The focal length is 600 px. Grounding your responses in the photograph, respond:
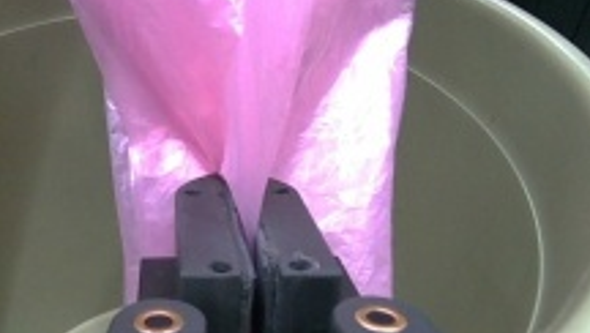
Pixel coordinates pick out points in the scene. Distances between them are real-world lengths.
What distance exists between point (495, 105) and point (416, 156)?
36 mm

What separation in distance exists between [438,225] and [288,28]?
118mm

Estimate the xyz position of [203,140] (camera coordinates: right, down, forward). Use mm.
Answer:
(-19, -5, 120)

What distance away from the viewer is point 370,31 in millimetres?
125

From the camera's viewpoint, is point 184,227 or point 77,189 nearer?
point 184,227

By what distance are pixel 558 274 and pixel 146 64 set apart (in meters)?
0.090

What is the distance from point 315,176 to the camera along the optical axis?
0.124m

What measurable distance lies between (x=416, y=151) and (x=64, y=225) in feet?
0.492

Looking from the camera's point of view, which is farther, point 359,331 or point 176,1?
point 176,1

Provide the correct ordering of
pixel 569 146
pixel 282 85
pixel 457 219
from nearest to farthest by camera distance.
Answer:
pixel 282 85 < pixel 569 146 < pixel 457 219

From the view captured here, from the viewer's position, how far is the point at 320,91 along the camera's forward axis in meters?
0.125

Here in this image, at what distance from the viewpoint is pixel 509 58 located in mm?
179

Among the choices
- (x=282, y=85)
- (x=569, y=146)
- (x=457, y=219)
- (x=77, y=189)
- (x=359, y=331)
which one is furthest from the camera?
(x=77, y=189)

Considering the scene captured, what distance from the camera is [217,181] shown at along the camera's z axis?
0.351 ft

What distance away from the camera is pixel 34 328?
25.0 cm

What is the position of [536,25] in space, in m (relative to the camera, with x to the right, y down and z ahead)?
(0.063, -0.038, 0.175)

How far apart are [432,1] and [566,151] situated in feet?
0.233

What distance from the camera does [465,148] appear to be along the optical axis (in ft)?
0.639

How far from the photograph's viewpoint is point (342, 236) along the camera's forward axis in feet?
0.409

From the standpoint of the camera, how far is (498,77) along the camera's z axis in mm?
182

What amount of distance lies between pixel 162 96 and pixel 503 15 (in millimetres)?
109

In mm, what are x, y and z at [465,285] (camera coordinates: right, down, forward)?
(49, 35, 188)

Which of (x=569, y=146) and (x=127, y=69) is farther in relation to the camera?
(x=569, y=146)
